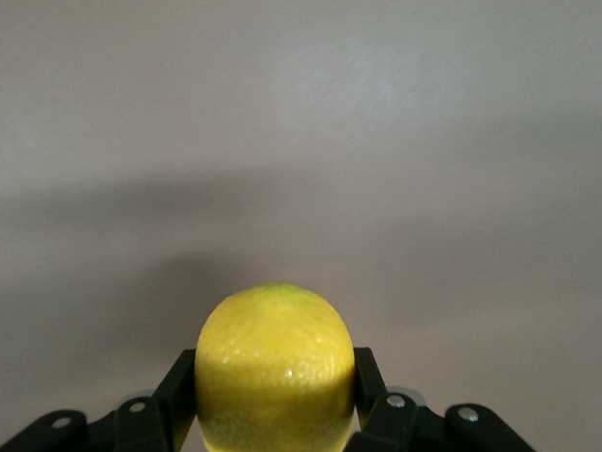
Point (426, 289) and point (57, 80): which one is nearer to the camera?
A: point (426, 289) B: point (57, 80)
B: point (57, 80)
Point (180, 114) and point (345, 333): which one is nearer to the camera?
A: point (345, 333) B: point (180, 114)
A: point (345, 333)
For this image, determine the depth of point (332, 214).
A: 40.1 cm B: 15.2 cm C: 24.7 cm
C: 24.7 cm
